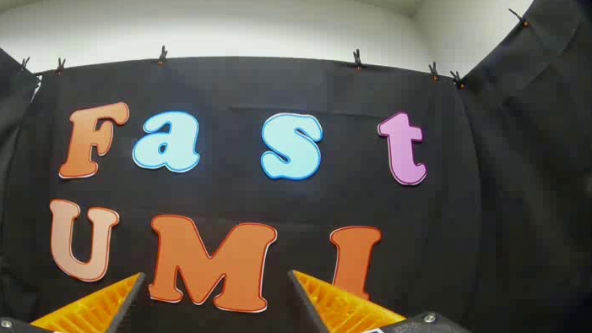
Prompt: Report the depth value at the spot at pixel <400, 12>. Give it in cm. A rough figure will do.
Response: 219 centimeters

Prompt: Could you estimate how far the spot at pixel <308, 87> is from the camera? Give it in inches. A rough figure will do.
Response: 36 inches

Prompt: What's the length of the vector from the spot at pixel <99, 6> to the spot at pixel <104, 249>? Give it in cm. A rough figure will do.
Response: 221 centimeters

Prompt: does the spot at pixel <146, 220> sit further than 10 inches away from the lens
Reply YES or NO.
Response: YES

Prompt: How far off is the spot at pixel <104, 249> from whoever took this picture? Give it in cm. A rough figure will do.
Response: 64 centimeters

